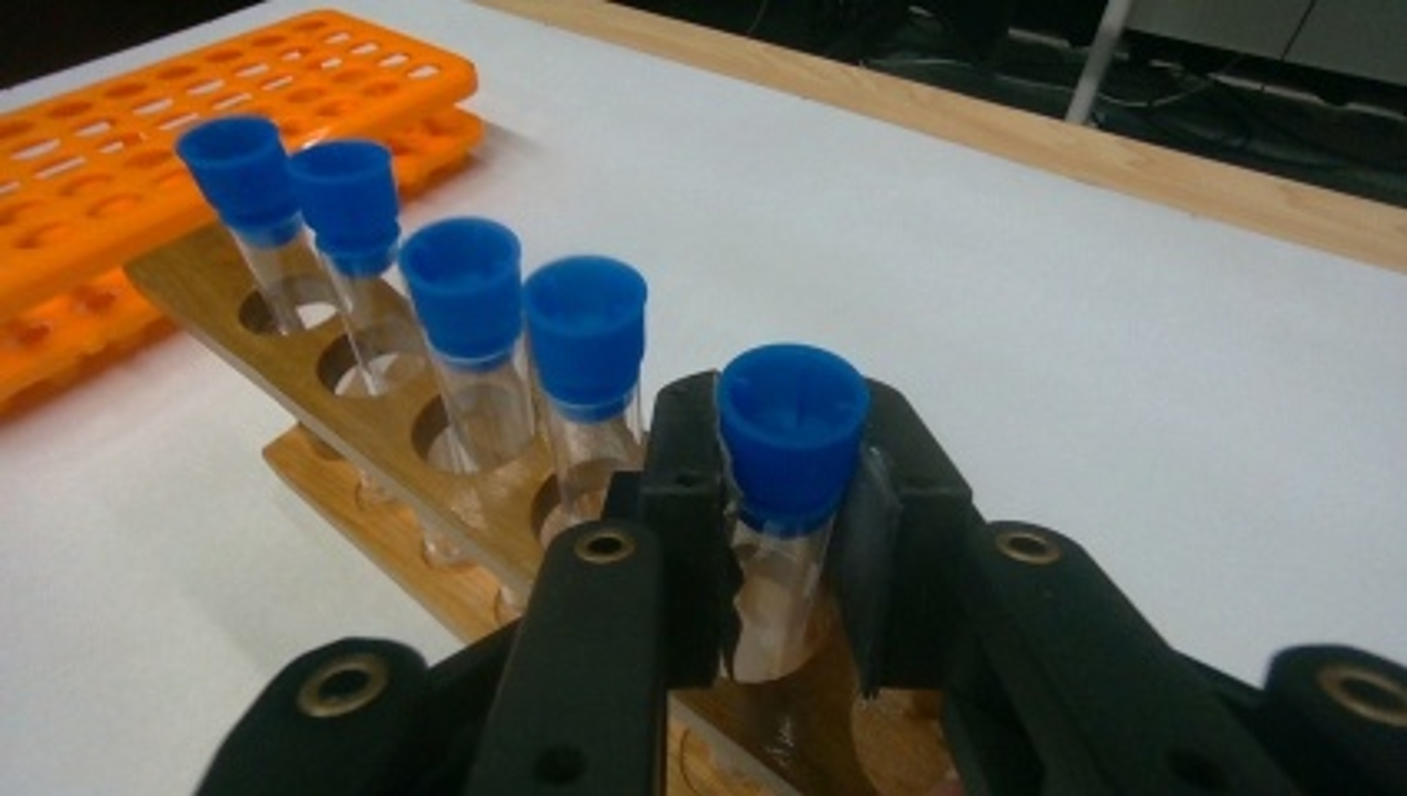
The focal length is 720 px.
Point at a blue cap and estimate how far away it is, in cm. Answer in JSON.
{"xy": [582, 296], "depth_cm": 8.0}
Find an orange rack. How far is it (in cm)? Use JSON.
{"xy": [323, 74], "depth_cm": 32.2}
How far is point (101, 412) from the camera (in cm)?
25.0
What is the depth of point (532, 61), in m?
0.440
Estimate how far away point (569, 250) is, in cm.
30.9
